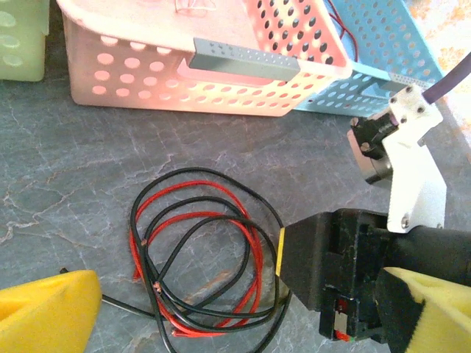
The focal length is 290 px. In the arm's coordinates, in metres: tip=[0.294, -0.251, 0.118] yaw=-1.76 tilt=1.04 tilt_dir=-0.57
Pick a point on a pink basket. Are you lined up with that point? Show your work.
Pink basket: pixel (131, 48)
Spot straight below the gripper: (150, 302)
Error right in the image ≈ -0.045 m
Error up in the image ≈ 0.123 m
Image right, in the arm's axes = (cos(yaw), sin(yaw)) = (cos(-1.76), sin(-1.76)) = (-0.188, -0.982)
Image up, in the arm's axes = (-sin(yaw), cos(yaw)) = (0.982, -0.188)
Move = error right × image right + error up × image up = -0.045 × (-0.188, -0.982) + 0.123 × (0.982, -0.188) = (0.129, 0.021) m
Goal = tip + move = (0.294, -0.251) + (0.129, 0.021) = (0.423, -0.230) m
Length of the move = √(0.129² + 0.021²) = 0.131 m
Lined up (within 0.02 m)? 0.131 ≥ 0.02, so no
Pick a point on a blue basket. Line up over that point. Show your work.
Blue basket: pixel (396, 59)
Spot straight below the gripper: (150, 302)
Error right in the image ≈ 0.287 m
Error up in the image ≈ 0.316 m
Image right, in the arm's axes = (cos(yaw), sin(yaw)) = (cos(-1.76), sin(-1.76)) = (-0.188, -0.982)
Image up, in the arm's axes = (-sin(yaw), cos(yaw)) = (0.982, -0.188)
Move = error right × image right + error up × image up = 0.287 × (-0.188, -0.982) + 0.316 × (0.982, -0.188) = (0.256, -0.341) m
Goal = tip + move = (0.294, -0.251) + (0.256, -0.341) = (0.550, -0.592) m
Length of the move = √(0.256² + (-0.341)²) = 0.426 m
Lined up before moving (within 0.02 m)? 0.426 ≥ 0.02, so no
